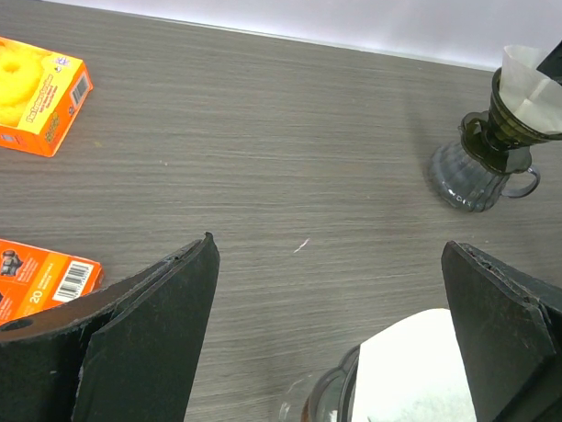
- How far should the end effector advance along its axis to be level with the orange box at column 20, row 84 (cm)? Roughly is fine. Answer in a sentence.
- Measured along the approach axis, the fingertips are short of the orange box at column 20, row 84 by 26 cm.
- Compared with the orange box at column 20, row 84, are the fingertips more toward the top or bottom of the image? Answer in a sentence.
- The fingertips are nearer the bottom of the image than the orange box at column 20, row 84.
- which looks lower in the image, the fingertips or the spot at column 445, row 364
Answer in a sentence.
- In the image, the spot at column 445, row 364 appears lower than the fingertips.
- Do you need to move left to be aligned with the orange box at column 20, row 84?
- yes
